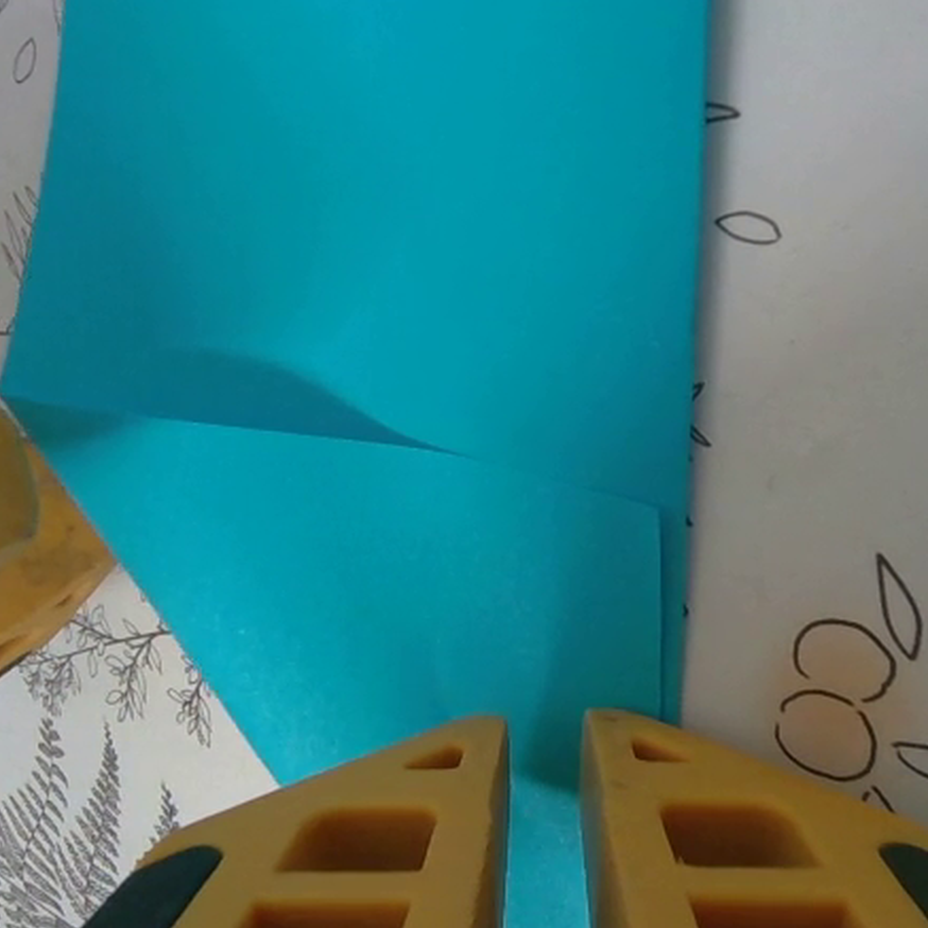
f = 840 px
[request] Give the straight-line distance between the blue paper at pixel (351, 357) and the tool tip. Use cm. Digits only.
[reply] 5.1
